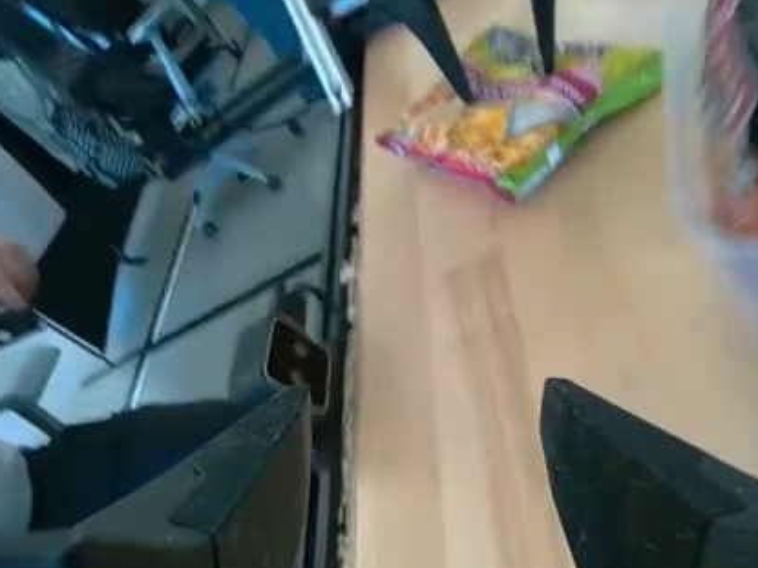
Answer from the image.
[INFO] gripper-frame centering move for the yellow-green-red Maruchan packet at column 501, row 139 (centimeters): right 6.4 / up 2.7
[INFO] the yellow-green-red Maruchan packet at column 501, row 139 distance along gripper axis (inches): 9.7
